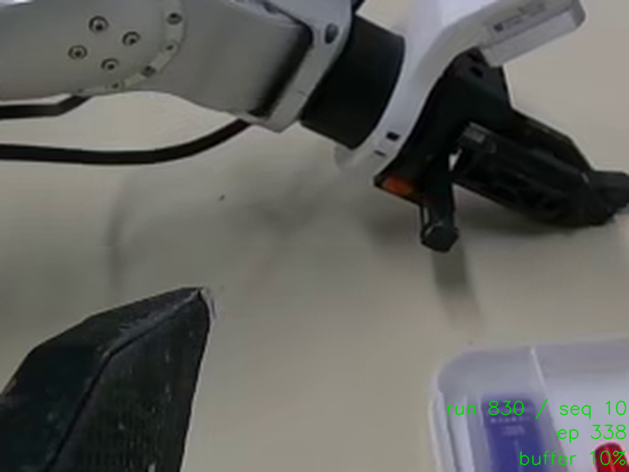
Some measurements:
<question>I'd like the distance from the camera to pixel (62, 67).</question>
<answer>~30.2 cm</answer>
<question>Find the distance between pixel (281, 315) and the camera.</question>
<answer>~35.3 cm</answer>
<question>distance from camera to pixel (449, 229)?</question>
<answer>~34.5 cm</answer>
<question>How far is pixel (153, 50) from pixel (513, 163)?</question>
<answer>~14.4 cm</answer>
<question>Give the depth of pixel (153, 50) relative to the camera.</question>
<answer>~30.8 cm</answer>
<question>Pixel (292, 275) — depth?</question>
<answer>~36.8 cm</answer>
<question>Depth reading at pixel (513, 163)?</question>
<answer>~35.0 cm</answer>
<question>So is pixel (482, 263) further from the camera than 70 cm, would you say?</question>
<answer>no</answer>
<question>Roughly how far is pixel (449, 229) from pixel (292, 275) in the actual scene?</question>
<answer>~6.8 cm</answer>
